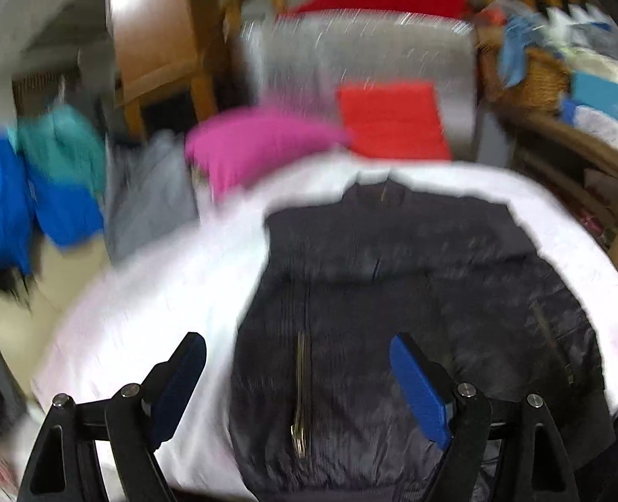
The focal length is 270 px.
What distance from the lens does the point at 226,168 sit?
0.566 m

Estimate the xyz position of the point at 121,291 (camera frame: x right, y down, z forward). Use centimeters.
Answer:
(-39.4, 8.1, 45.9)

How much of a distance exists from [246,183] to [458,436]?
620 millimetres

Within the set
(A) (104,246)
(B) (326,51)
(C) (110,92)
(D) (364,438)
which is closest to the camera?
(D) (364,438)

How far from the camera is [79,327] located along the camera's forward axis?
373 millimetres

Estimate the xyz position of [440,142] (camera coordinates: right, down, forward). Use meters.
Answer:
(0.491, -0.404, 0.849)

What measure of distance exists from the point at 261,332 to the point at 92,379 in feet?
1.045

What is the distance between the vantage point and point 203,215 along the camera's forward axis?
69.5 centimetres

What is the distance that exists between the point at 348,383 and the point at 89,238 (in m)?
0.648

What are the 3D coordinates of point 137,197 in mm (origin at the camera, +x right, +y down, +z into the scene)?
(-461, -152, 605)

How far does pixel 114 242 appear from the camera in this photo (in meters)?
0.540

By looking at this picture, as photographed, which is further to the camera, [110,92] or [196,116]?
[110,92]

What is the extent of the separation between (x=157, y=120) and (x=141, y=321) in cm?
87.7

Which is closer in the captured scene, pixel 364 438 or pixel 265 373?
pixel 364 438

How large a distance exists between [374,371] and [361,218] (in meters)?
0.267

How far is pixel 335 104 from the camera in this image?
1.004 meters

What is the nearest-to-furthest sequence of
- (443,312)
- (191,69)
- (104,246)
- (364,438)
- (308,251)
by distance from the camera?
1. (364,438)
2. (443,312)
3. (308,251)
4. (104,246)
5. (191,69)

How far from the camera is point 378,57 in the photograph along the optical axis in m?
0.844

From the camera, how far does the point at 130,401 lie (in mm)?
57

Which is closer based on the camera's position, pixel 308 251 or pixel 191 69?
pixel 308 251

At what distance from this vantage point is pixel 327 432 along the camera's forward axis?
20.9 cm

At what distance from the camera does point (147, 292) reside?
0.445 m

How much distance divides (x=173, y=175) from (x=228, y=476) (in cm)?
70.8
